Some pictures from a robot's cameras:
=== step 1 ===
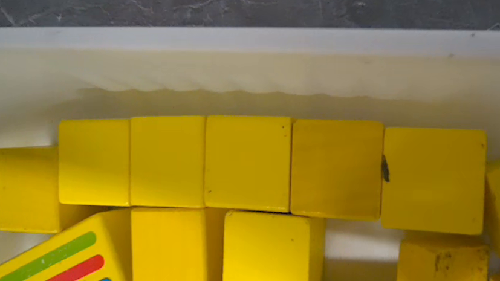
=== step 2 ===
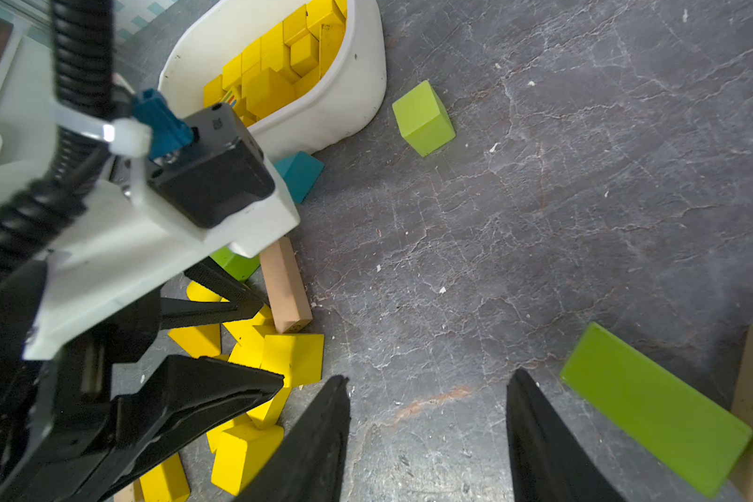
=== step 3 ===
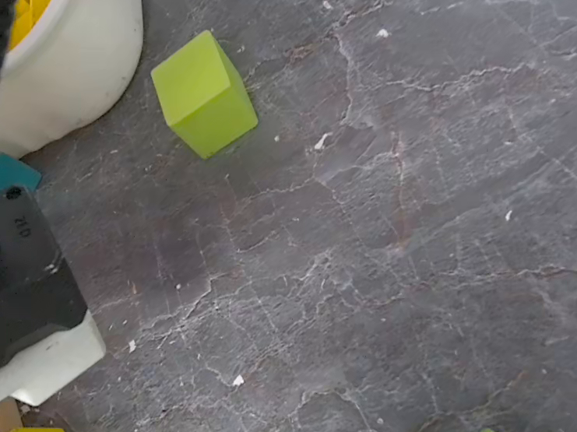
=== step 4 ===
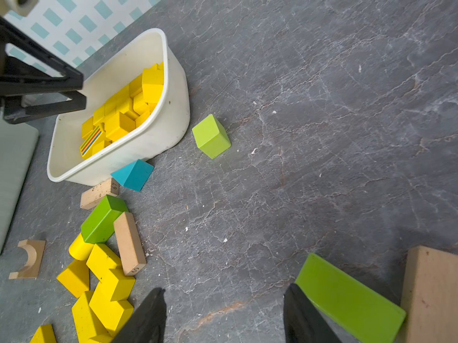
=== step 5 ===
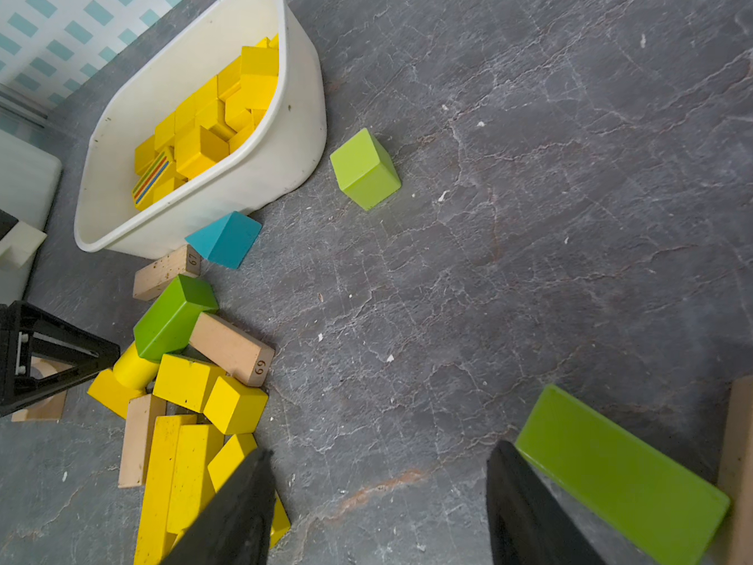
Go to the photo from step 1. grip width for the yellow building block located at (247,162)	3cm
